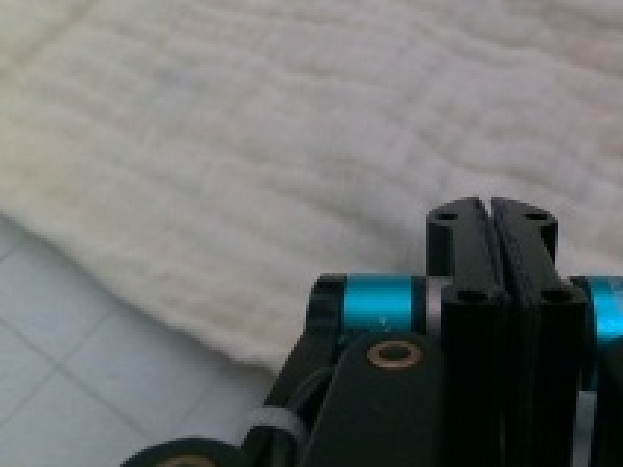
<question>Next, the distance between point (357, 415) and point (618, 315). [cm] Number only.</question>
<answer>3.7</answer>
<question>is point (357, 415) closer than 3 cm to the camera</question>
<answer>no</answer>
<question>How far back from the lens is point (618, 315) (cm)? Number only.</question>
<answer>7.5</answer>
